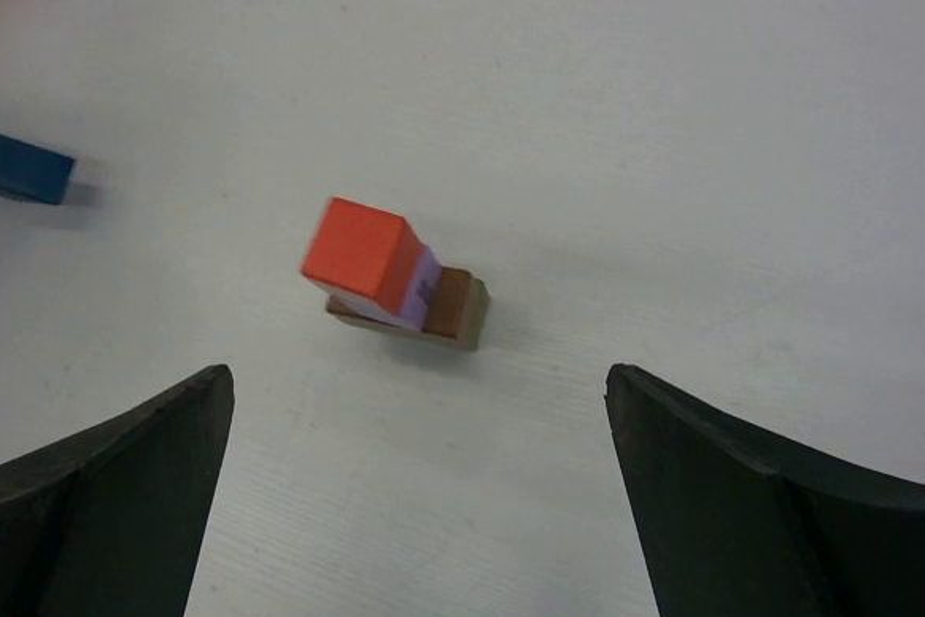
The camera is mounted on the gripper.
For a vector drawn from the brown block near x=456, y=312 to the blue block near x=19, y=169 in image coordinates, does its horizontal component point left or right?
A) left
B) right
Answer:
A
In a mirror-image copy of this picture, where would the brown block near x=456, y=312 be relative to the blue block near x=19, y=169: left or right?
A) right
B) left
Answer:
B
